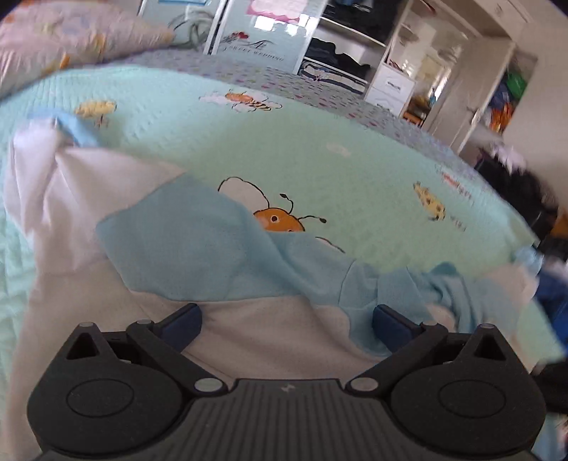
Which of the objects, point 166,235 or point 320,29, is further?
point 320,29

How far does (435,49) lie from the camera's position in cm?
211.0

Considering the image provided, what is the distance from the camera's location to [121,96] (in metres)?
0.347

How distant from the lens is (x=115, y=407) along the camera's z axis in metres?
0.043

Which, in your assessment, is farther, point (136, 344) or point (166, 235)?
point (166, 235)

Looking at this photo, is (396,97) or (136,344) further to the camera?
(396,97)

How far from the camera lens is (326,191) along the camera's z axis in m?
0.296

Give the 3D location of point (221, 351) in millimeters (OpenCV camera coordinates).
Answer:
(-34, 55, 126)

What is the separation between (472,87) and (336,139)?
2.878m

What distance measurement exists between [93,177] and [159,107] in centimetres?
24.4

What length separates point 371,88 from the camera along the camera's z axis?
196.4 cm

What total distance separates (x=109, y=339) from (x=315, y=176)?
28.6 cm

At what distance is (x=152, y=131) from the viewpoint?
0.929ft

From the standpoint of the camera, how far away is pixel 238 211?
0.191 m

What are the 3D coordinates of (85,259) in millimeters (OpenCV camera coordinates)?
(-127, 9, 131)

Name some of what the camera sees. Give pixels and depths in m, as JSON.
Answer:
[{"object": "white shirt", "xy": [82, 220], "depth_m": 0.143}, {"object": "mint bedspread", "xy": [355, 184], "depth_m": 0.338}, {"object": "door", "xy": [472, 103], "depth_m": 1.988}]

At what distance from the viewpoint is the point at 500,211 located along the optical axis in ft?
2.173

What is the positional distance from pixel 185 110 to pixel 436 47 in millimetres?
3344
